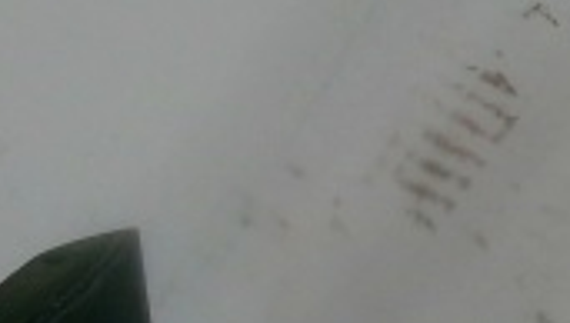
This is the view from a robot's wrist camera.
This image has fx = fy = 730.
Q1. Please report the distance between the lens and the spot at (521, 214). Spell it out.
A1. Twenty-nine centimetres

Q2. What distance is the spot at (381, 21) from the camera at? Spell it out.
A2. Thirty-two centimetres

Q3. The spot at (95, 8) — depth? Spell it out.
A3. Thirty-five centimetres

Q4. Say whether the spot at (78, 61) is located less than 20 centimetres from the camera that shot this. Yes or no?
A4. No

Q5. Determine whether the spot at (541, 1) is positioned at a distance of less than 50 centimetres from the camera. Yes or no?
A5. Yes

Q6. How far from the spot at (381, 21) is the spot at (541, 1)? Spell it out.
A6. Seven centimetres

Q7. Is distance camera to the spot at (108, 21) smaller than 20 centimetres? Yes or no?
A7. No

